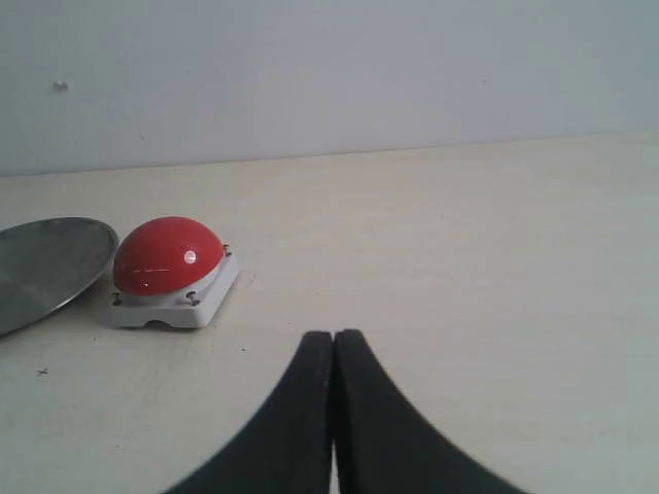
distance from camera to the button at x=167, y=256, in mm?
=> 401 mm
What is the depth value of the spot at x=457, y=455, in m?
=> 0.070 m
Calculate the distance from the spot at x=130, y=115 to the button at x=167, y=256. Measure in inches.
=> 14.5 in
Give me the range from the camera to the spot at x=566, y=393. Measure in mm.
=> 324 mm
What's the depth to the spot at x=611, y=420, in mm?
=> 304 mm
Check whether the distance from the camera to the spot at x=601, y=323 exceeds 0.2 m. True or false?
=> True
